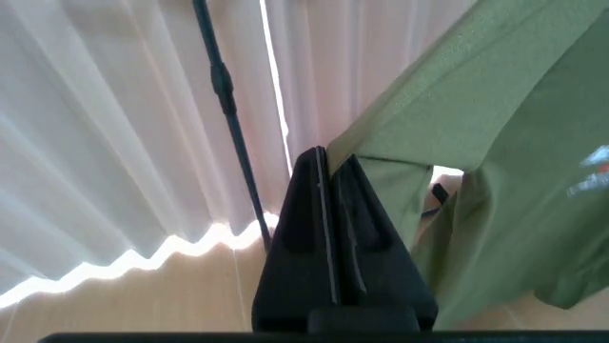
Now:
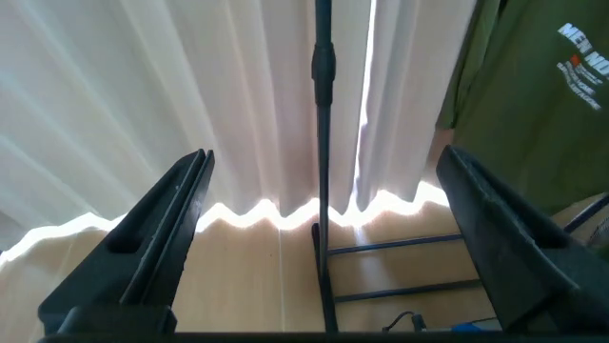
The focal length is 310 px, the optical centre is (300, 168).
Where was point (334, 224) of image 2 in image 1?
hidden
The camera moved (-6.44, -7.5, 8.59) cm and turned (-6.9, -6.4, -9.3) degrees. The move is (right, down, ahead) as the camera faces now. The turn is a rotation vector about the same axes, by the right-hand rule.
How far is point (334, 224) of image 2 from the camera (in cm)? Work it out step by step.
In image 1: hidden, so can't triangulate
Estimated depth: about 97.6 cm
